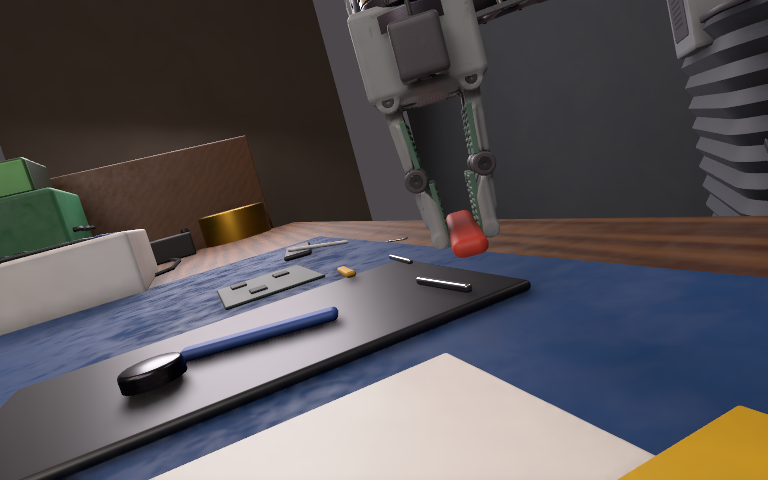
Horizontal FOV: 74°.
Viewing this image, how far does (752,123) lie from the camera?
2.146ft

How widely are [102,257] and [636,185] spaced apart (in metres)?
2.000

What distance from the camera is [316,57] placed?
3.491m

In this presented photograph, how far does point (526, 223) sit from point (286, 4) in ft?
10.355

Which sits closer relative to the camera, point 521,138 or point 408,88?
point 408,88

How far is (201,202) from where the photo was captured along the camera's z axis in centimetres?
259.1

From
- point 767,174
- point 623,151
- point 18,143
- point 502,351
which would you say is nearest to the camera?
point 502,351

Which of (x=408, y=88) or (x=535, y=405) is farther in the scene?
(x=408, y=88)

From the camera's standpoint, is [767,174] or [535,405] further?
[767,174]

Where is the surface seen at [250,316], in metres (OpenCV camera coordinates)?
(-0.153, 0.088, 0.582)

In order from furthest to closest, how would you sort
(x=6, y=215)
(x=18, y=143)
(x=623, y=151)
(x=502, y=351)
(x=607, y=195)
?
(x=18, y=143) > (x=607, y=195) > (x=623, y=151) > (x=6, y=215) > (x=502, y=351)

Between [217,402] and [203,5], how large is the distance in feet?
11.296

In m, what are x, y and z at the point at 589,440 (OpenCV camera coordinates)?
(0.082, 0.080, 0.204)

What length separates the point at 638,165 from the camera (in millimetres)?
2119

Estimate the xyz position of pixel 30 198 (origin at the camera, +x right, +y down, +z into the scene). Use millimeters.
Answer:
(-1292, -152, 1859)

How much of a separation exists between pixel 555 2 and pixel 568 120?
20.59 inches

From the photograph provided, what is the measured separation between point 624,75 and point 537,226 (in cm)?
163.0

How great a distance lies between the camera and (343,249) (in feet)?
3.325

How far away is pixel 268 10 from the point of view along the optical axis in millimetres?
3365

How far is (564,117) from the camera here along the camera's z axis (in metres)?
2.418

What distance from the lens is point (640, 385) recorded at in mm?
245

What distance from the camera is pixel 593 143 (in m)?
2.303

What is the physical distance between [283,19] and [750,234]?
3444 millimetres
